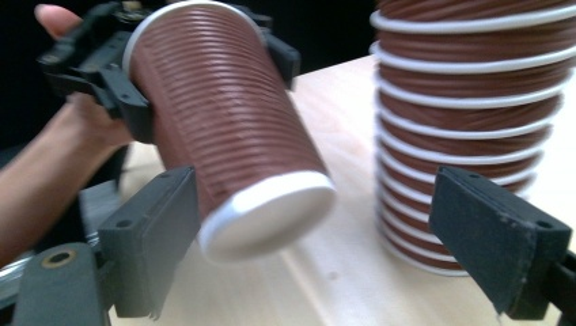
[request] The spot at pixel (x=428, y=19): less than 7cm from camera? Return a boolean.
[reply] false
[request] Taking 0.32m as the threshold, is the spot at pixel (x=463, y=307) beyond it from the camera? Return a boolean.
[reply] false
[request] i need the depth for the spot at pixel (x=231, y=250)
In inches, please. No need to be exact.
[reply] 5in, roughly.
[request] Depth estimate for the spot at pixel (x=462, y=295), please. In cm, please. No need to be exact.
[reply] 17cm, roughly.
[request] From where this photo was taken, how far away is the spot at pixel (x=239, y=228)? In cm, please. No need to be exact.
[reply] The camera is 11cm from the spot at pixel (x=239, y=228).
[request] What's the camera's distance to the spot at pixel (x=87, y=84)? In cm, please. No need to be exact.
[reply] The depth is 15cm.
